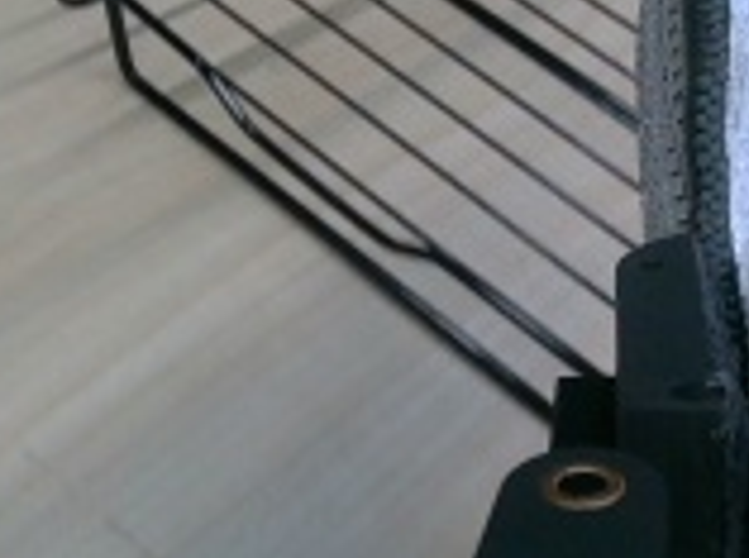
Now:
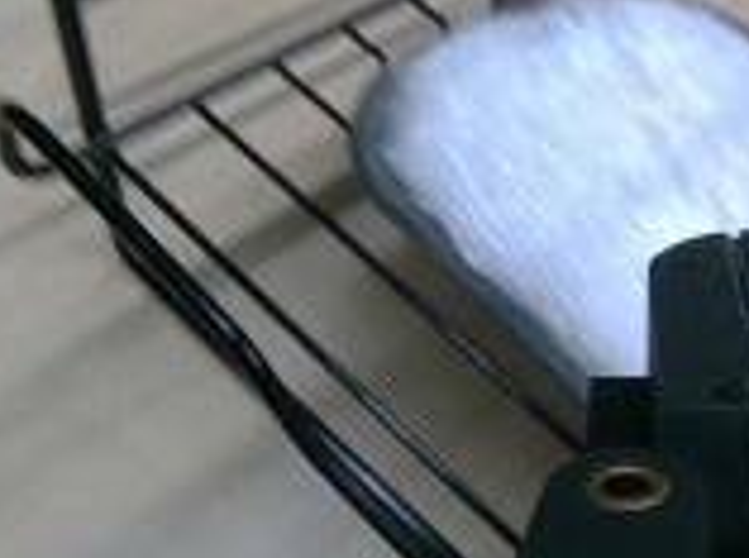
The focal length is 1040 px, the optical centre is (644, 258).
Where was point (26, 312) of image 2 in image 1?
[65, 110]
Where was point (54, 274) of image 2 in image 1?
[83, 90]
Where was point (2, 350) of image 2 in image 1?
[52, 131]
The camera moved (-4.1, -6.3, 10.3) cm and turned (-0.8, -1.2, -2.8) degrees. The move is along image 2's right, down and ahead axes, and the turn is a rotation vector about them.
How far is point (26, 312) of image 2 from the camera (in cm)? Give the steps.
In image 1: (65, 110)
Lens distortion: small
With the camera's turn undone = (65, 110) rotated by (0.8, 1.2, 2.8) degrees = (100, 70)
Parallax in y = 70 - 312 = -242 px
Pixels from centre = 70 - 258 = -188 px
Depth = (focal length × move down - pixels from centre × move ahead) / parallax = (1040 × (-6.3) - (-188) × 10.3) / (-242) = (-6552 - (-1936.4)) / (-242) = -4615.6 / (-242) = 19.1 cm
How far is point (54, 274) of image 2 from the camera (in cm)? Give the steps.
In image 1: (83, 90)
Lens distortion: small
With the camera's turn undone = (83, 90) rotated by (0.8, 1.2, 2.8) degrees = (119, 51)
Parallax in y = 51 - 274 = -223 px
Pixels from centre = 51 - 258 = -207 px
Depth = (focal length × move down - pixels from centre × move ahead) / parallax = (1040 × (-6.3) - (-207) × 10.3) / (-223) = (-6552 - (-2132.1)) / (-223) = -4419.9 / (-223) = 19.8 cm
